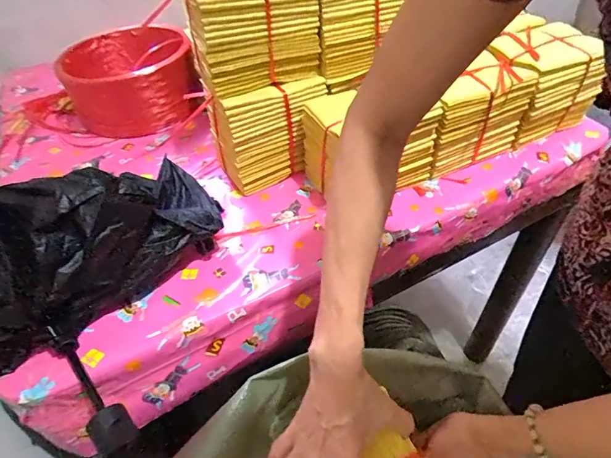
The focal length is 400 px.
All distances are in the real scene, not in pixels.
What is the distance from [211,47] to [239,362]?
413 mm

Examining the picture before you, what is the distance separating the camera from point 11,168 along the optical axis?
0.766m

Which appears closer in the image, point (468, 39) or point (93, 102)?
point (468, 39)

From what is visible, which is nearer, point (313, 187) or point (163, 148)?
point (313, 187)

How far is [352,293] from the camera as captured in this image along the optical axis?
1.240 feet

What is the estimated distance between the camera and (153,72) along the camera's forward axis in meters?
0.749

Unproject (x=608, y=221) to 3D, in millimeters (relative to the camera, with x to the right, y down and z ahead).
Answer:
(338, -8, 449)

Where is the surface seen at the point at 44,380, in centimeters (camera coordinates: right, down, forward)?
(-28.3, 16.4, 43.7)

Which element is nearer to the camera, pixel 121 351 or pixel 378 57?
pixel 378 57

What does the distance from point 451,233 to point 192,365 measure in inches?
16.38

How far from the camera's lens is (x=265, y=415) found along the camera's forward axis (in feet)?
1.561

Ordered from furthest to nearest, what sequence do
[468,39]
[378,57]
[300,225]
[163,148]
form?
[163,148] → [300,225] → [378,57] → [468,39]

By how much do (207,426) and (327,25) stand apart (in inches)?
20.76

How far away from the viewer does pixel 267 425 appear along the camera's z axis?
1.573 feet

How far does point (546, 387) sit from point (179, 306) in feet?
1.985

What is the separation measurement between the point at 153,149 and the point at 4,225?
41.5cm

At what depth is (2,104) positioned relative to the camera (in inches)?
36.45

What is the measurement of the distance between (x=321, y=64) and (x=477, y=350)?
1003mm

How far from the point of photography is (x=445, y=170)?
2.100 ft

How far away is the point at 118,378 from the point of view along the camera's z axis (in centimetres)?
46.5

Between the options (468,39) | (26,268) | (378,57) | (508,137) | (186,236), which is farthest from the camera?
(508,137)

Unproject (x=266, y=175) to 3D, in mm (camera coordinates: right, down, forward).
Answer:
(-63, -86, 647)

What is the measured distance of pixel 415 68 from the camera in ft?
1.036
